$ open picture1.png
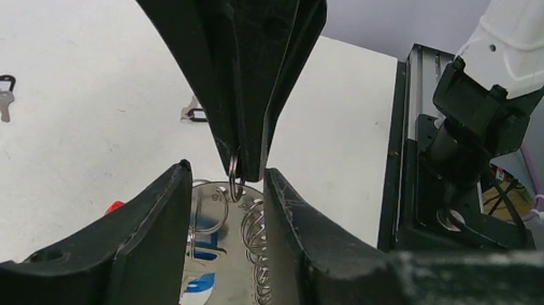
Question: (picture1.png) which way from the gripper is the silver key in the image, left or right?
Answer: left

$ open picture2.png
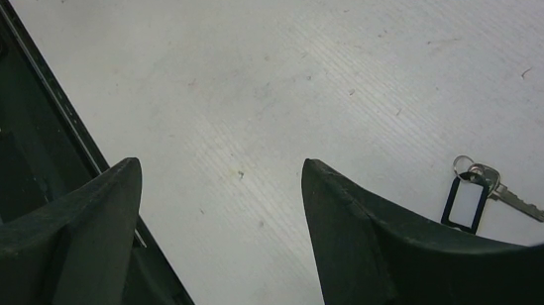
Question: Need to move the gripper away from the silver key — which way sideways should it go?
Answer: left

